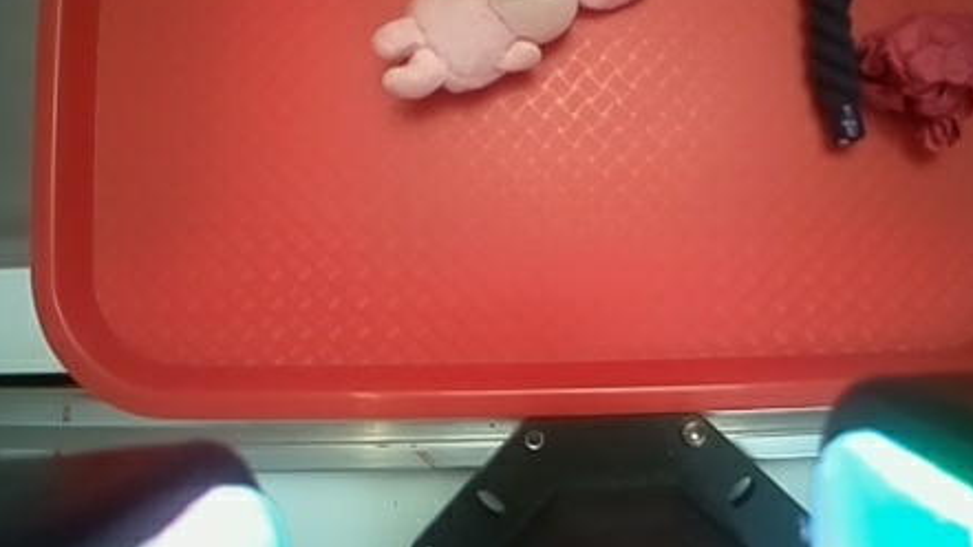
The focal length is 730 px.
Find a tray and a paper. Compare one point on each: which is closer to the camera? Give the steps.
Tray: at (442, 243), depth ~ 29.0 cm
Paper: at (929, 80), depth ~ 26.0 cm
Compare the depths: 26.0 < 29.0
Closer: paper
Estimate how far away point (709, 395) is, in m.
0.276
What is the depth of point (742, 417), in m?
0.287
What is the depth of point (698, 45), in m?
0.296
